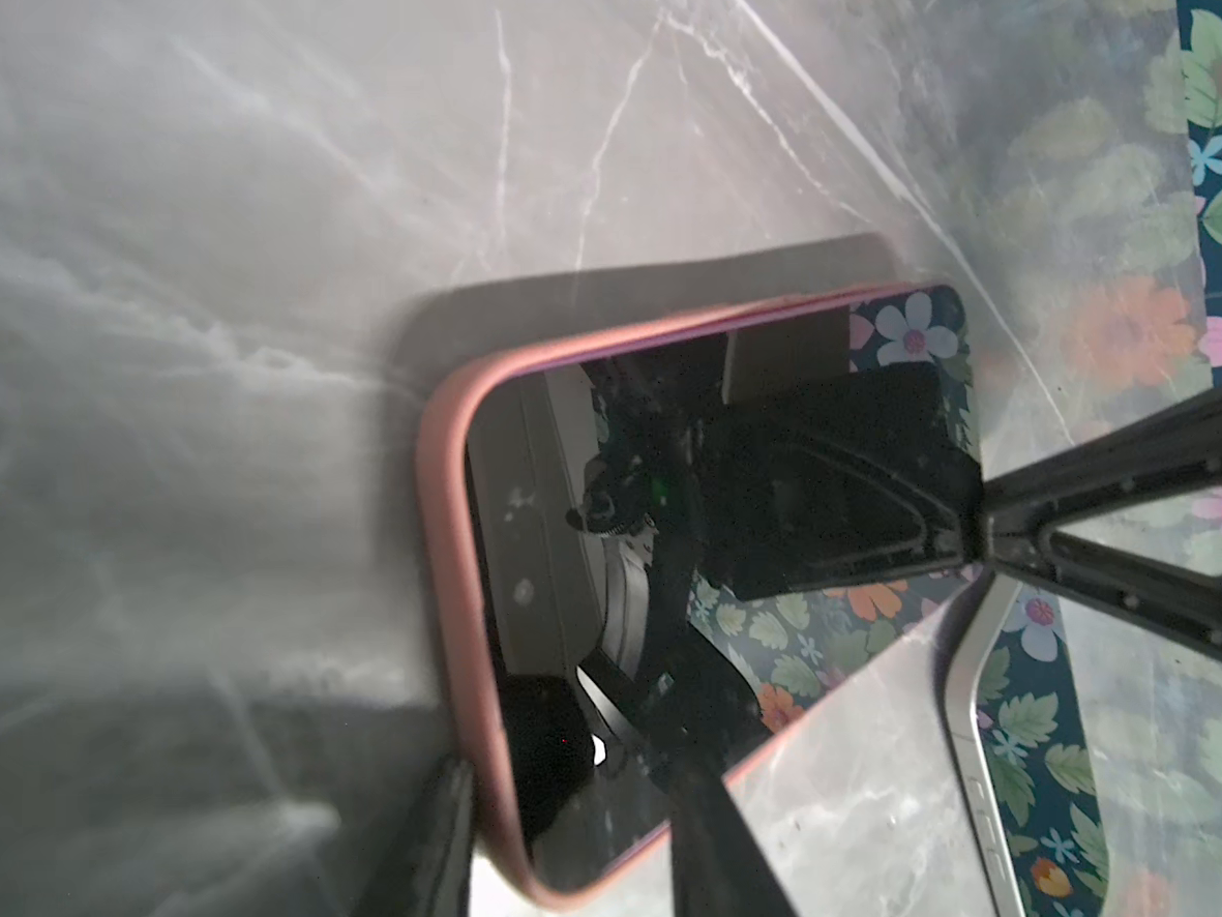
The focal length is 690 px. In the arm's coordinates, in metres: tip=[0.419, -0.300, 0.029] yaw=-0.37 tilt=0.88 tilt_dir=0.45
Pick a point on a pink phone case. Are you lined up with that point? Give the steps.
Pink phone case: pixel (449, 411)
Where the gripper would land if lowered straight down: (554, 788)
Offset right in the picture ~ -0.018 m
Offset up in the picture ~ 0.048 m
Picture right, in the arm's axes = (cos(yaw), sin(yaw)) = (cos(-0.37), sin(-0.37)) = (0.932, -0.362)
Picture up, in the arm's axes = (-sin(yaw), cos(yaw)) = (0.362, 0.932)
Move = offset right * picture right + offset up * picture up = -0.018 * (0.932, -0.362) + 0.048 * (0.362, 0.932) = (0.001, 0.051) m
Target = tip + move = (0.419, -0.300) + (0.001, 0.051) = (0.420, -0.249) m
Distance to move = sqrt(0.001**2 + 0.051**2) = 0.051 m
Lined up (within 0.02 m)? 0.051 >= 0.02, so no
